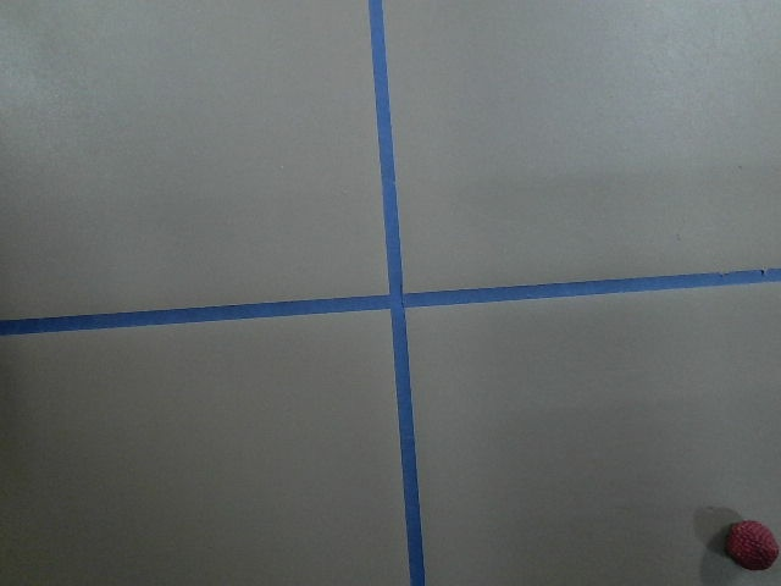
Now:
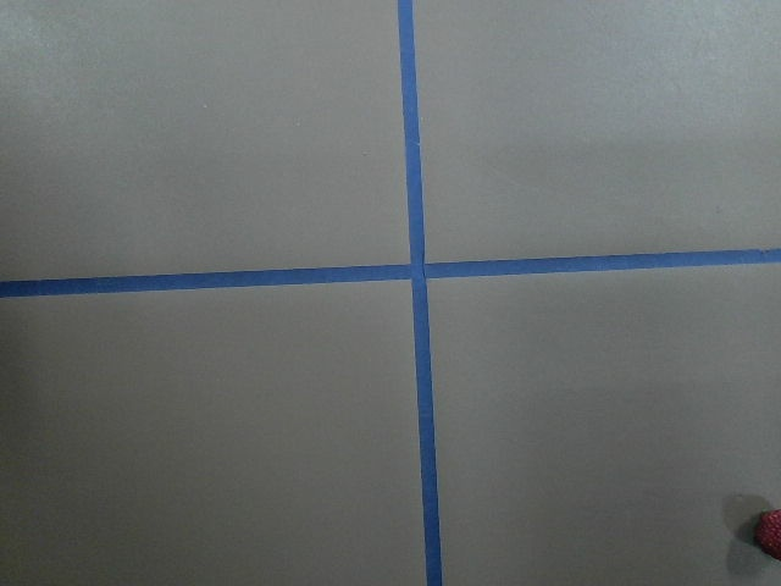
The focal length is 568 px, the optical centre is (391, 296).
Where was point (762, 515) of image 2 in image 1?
[731, 527]
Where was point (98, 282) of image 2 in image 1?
[95, 319]
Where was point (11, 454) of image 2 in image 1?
[14, 484]
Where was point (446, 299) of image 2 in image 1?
[423, 327]
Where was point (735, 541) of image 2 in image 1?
[706, 552]
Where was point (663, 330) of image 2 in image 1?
[630, 351]
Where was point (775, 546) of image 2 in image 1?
[743, 556]
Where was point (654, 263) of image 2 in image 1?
[619, 288]
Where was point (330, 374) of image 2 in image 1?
[315, 400]
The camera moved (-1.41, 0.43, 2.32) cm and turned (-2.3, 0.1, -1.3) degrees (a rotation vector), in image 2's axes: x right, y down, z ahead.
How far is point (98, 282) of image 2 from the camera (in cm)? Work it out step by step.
In image 1: (95, 319)
Lens distortion: small
Corrected for the turn = (95, 319) rotated by (2.3, -0.1, 1.3) degrees = (94, 289)
Shift in y = 289 - 282 = 7 px, too small to triangulate
Estimated depth ≈ 36.1 cm
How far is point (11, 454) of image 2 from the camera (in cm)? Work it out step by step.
In image 1: (14, 484)
Lens distortion: small
Corrected for the turn = (14, 484) rotated by (2.3, -0.1, 1.3) degrees = (13, 451)
Shift in y = 451 - 454 = -3 px, too small to triangulate
Estimated depth ≈ 35.4 cm
